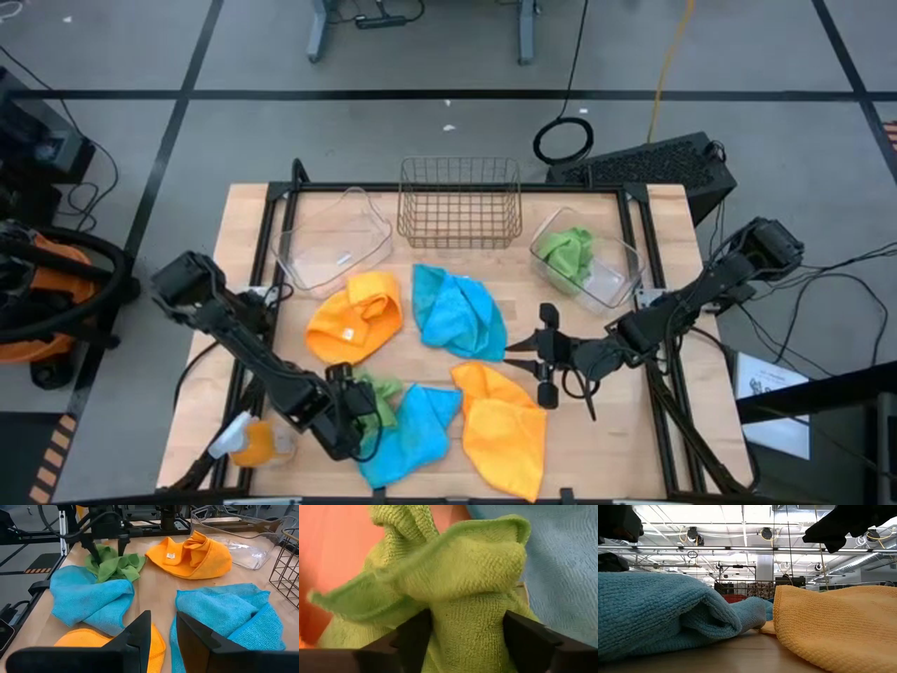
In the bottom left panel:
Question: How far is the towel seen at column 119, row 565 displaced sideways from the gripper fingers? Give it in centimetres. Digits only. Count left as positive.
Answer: +8.4

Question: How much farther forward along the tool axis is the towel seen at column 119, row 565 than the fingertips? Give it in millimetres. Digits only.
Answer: 247

